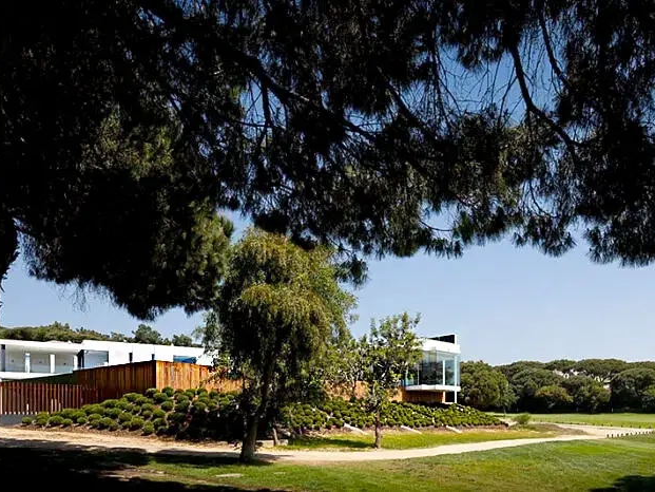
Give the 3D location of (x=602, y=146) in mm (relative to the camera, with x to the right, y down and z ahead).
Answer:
(2542, -920, 5976)

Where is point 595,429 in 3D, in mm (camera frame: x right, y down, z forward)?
(14277, 9753, 34489)

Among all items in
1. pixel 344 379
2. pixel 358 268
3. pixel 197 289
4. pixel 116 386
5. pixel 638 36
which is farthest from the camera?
pixel 116 386

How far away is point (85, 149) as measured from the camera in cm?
833

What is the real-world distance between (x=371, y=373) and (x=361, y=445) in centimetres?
218

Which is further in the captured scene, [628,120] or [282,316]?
[282,316]

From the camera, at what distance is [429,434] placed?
25821 mm

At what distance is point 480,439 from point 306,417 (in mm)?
7637

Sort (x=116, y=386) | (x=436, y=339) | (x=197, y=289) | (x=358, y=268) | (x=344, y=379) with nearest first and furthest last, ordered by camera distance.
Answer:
(x=358, y=268) → (x=197, y=289) → (x=344, y=379) → (x=116, y=386) → (x=436, y=339)

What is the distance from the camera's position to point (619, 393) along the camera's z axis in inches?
2460

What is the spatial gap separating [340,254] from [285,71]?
8.23 ft

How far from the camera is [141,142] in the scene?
8.08 m

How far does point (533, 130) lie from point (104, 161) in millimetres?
5437

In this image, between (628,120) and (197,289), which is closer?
(628,120)

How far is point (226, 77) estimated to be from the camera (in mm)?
6838

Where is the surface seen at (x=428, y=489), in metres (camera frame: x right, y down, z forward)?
(1.70, 4.08, 10.85)

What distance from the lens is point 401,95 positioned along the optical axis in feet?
20.5

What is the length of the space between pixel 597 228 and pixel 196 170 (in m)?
4.80

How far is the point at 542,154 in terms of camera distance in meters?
6.72

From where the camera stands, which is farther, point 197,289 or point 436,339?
point 436,339

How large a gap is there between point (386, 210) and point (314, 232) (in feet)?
3.01

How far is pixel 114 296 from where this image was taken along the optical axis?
33.3 ft

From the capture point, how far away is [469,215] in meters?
7.38
